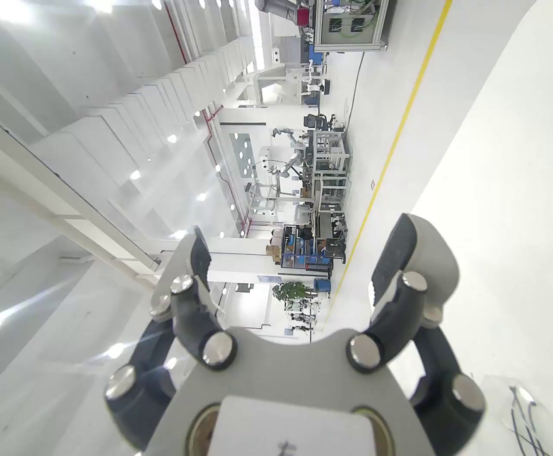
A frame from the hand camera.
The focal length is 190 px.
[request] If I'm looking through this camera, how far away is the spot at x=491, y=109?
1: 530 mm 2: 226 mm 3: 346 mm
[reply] 3
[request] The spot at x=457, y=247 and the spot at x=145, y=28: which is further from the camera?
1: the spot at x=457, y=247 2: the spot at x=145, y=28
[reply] 2
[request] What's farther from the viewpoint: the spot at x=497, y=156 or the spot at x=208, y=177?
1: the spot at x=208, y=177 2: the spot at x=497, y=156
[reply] 1
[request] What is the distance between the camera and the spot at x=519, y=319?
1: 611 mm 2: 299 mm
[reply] 2
